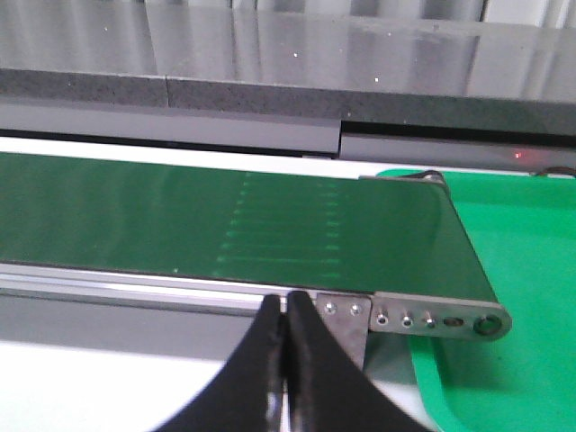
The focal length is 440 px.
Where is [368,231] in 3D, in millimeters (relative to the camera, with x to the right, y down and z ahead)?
(61, 19, 323)

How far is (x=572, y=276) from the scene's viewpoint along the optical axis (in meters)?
0.394

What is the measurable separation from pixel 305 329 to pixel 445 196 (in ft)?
1.019

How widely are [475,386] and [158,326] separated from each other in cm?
22.1

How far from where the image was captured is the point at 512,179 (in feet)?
1.607

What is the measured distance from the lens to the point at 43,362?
0.298 metres

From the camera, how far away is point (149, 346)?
1.024 ft

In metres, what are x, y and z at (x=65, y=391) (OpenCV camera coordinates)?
(-0.138, 0.117, 0.280)

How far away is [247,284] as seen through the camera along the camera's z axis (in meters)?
0.271

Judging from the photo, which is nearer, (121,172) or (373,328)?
(373,328)

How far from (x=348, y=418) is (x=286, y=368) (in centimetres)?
3.2

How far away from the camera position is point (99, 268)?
10.92 inches

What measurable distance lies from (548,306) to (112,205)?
0.354m

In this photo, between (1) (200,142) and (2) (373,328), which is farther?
(1) (200,142)

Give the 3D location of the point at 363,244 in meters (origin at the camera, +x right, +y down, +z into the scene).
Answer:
(0.055, 0.027, 0.310)

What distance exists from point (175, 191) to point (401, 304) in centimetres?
20.2

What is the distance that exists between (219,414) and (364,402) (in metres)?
0.021

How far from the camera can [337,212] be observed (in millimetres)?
344

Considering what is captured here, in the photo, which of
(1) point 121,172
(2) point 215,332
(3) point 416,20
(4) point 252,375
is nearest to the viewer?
(4) point 252,375

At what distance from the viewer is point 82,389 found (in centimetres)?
28.3

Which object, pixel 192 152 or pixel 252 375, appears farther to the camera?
pixel 192 152

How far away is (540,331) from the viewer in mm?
335

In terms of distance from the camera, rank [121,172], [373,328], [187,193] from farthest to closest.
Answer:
[121,172]
[187,193]
[373,328]
